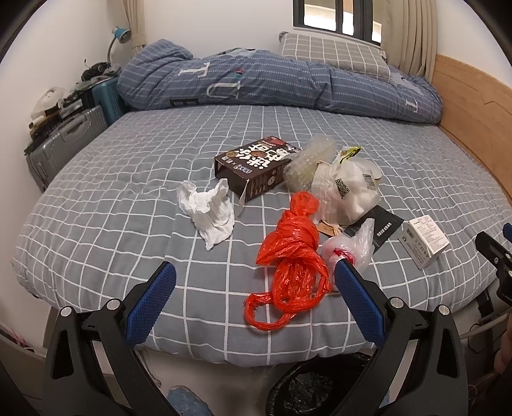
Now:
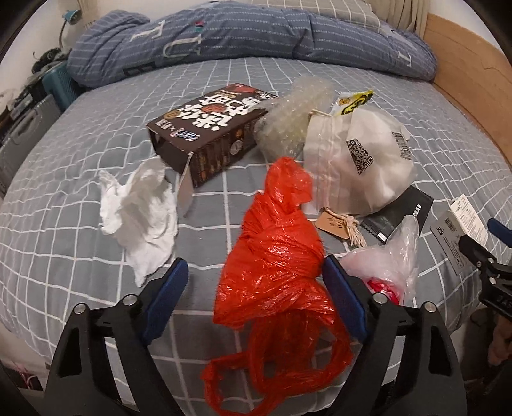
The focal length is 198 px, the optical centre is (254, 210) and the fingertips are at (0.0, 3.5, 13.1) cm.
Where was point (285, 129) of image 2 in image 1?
[301, 172]
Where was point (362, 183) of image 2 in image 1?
[343, 205]
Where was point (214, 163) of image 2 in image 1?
[258, 189]
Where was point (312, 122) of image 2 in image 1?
[318, 168]
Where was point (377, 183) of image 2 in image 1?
[352, 204]
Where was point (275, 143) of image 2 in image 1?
[295, 180]
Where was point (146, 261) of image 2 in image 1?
[214, 236]
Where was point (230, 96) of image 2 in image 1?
[268, 146]
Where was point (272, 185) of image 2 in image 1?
[292, 205]
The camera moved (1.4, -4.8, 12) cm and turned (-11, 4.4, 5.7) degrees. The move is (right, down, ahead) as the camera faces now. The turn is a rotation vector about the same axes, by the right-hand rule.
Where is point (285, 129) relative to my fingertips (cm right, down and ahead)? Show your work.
In image 1: (301, 172)
Lens distortion: small
Without the rotation = (301, 172) rotated by (11, -4.4, -5.7) degrees = (281, 127)
Parallax in x = 281 - 285 = -4 px, too small to triangulate
Depth ≈ 17.8 cm
Right of the camera ≈ 3.0 cm
Down from the camera ≈ -7.9 cm
Offset = (right, down, depth) - fingertips = (3.0, -7.9, 17.8) - (0.0, 3.5, 13.1) = (3.0, -11.4, 4.7) cm
Would the fingertips close on that exact spot? no
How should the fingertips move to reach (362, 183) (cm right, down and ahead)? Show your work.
In image 1: (343, 205)
Lens distortion: large, but it has little effect on this depth
Without the rotation = (343, 205) rotated by (11, -4.4, -5.7) degrees = (325, 159)
Parallax in x = 325 - 362 = -37 px
Pixels from centre = 325 - 254 = 71 px
Depth = (focal length · move right - pixels from centre · move ahead) / parallax = (198 · 1.4 - 71 · 12) / (-37) = (277.2 - 852) / (-37) = -574.8 / (-37) = 15.5 cm
Right of the camera ≈ 9.6 cm
Down from the camera ≈ -2.4 cm
Offset = (right, down, depth) - fingertips = (9.6, -2.4, 15.5) - (0.0, 3.5, 13.1) = (9.6, -5.9, 2.4) cm
Would the fingertips close on that exact spot? no
